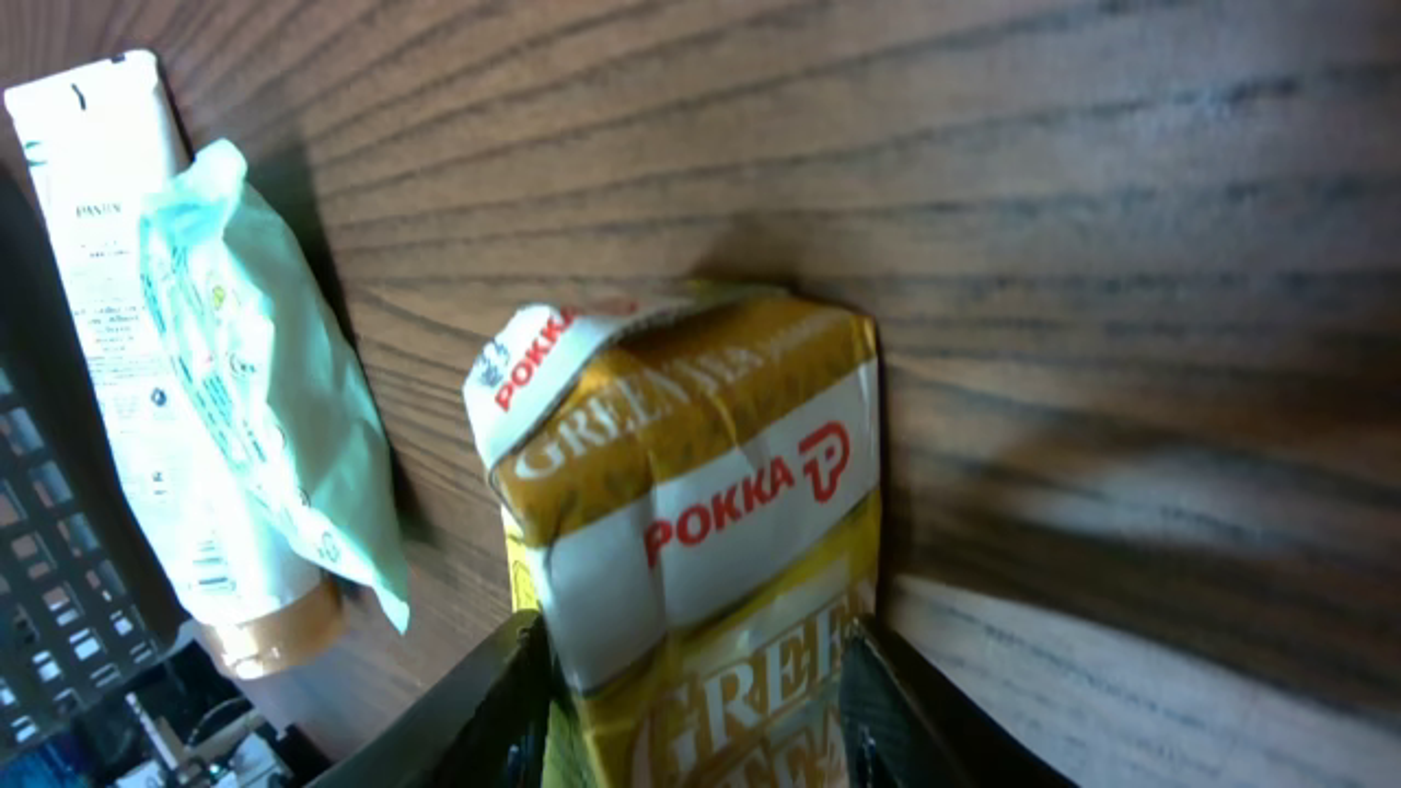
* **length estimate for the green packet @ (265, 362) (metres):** 0.137
